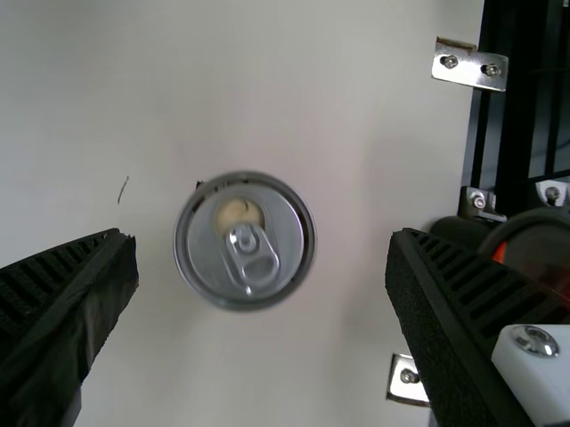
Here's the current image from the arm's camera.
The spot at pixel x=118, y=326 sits two hundred sixty-nine millimetres from the camera.
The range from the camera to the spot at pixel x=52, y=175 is two hundred seventy-one millimetres.
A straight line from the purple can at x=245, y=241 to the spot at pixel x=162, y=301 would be one hundred seventy-four millimetres long.
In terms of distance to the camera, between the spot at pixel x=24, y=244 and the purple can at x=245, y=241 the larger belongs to the spot at pixel x=24, y=244.
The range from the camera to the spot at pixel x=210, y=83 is two hundred eighty-six millimetres.
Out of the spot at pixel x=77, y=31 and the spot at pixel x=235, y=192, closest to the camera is the spot at pixel x=235, y=192.
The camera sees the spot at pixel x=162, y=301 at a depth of two hundred seventy-three millimetres.
